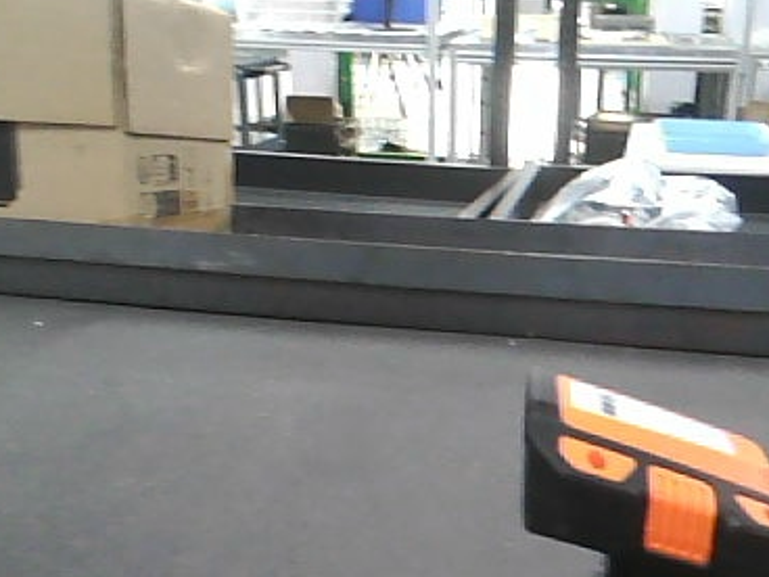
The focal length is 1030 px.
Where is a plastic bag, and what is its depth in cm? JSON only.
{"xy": [623, 193], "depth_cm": 160.4}
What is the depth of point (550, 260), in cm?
89.8
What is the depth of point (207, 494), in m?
0.66
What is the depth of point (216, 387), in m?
0.82
